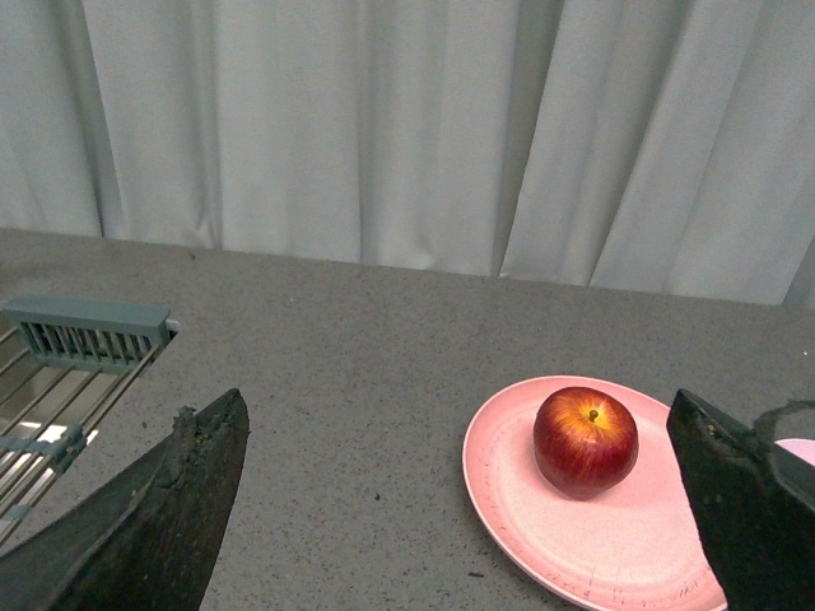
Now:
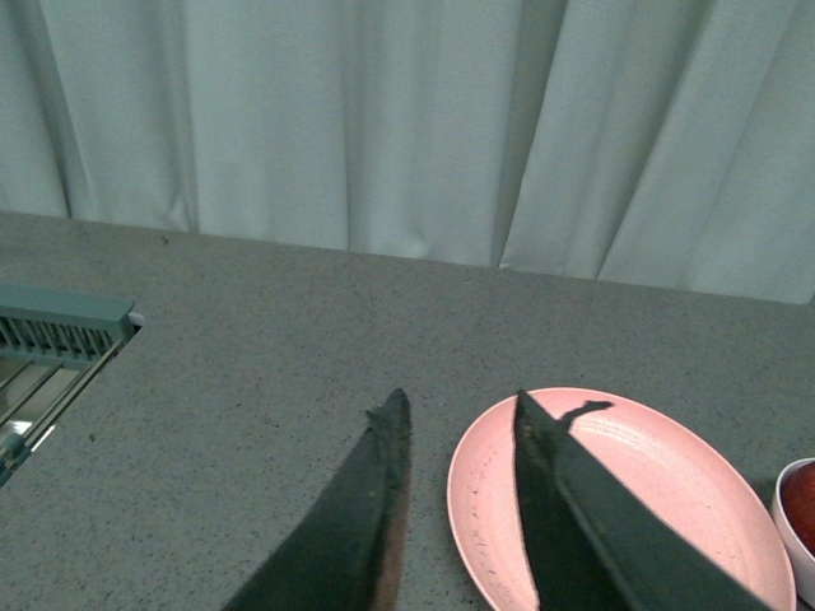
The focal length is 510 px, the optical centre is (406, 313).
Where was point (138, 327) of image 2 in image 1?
[174, 333]
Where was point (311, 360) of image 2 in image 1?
[334, 358]
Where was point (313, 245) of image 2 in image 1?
[329, 258]
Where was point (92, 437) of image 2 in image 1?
[144, 424]
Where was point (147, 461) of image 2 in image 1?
hidden
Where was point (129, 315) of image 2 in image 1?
[166, 321]
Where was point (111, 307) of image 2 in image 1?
[150, 314]
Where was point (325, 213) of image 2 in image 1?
[340, 228]
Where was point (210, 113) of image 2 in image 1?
[237, 141]
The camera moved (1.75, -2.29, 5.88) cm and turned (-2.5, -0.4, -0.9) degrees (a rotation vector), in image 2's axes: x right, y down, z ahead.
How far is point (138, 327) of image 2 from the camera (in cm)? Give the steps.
Same point in image 1: (174, 333)
Lens distortion: small
Without the rotation = (174, 333) rotated by (2.5, 0.4, 0.9) degrees = (178, 307)
Shift in x = 178 − 138 = 40 px
Pixels from centre = 178 − 406 = -228 px
Depth = (focal length × move right − pixels from centre × move ahead) ÷ shift = (510 × 1.75 − (-228) × 5.88) ÷ 40 = (892.5 − (-1340.64)) ÷ 40 = 2233.14 ÷ 40 = 55.8 cm
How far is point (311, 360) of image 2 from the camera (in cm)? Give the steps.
Same point in image 1: (334, 358)
Lens distortion: small
Without the rotation = (334, 358) rotated by (2.5, 0.4, 0.9) degrees = (337, 335)
Shift in x = 337 − 311 = 26 px
Pixels from centre = 337 − 406 = -69 px
Depth = (focal length × move right − pixels from centre × move ahead) ÷ shift = (510 × 1.75 − (-69) × 5.88) ÷ 26 = (892.5 − (-405.72)) ÷ 26 = 1298.22 ÷ 26 = 49.9 cm
